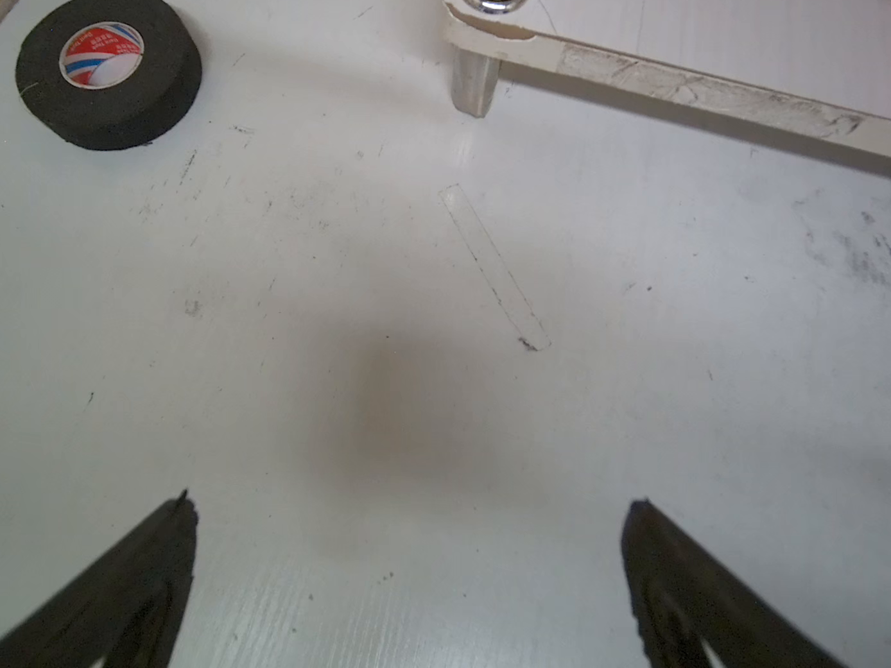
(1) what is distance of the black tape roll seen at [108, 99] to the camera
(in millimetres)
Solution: 217 millimetres.
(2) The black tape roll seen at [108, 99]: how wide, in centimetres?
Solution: 8.5 centimetres.
